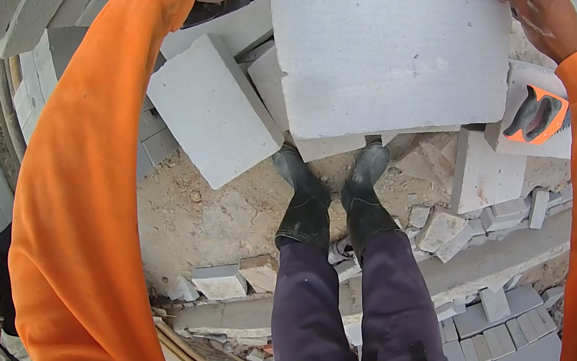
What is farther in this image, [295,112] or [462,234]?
[462,234]

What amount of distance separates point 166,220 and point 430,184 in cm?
119.6

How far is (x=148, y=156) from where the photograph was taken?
0.660 metres

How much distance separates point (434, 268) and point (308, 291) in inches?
32.28

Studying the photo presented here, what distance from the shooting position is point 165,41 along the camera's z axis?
1.865 feet

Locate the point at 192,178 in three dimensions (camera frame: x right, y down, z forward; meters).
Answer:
(-0.411, -0.014, 1.129)

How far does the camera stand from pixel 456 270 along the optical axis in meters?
0.999

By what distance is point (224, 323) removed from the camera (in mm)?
1267

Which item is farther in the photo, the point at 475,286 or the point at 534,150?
the point at 475,286

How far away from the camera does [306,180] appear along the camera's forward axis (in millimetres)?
942

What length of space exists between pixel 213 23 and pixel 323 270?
0.626 m

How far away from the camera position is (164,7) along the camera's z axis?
15.2 cm

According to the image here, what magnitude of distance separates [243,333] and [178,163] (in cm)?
85.9

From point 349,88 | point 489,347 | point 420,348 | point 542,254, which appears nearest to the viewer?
point 349,88

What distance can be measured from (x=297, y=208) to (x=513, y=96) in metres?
0.647

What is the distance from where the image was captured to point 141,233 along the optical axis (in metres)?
1.308

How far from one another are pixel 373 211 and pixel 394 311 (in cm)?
36.1

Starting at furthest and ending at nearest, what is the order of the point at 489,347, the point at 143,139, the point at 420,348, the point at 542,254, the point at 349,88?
the point at 489,347
the point at 542,254
the point at 143,139
the point at 420,348
the point at 349,88

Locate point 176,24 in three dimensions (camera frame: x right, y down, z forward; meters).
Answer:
(-0.100, -0.128, 0.190)

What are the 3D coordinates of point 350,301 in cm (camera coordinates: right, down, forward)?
(26.2, 54.0, 112.8)

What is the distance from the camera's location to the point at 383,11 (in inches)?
9.88

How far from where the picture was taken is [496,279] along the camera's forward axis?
902 millimetres

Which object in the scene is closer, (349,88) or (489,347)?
(349,88)
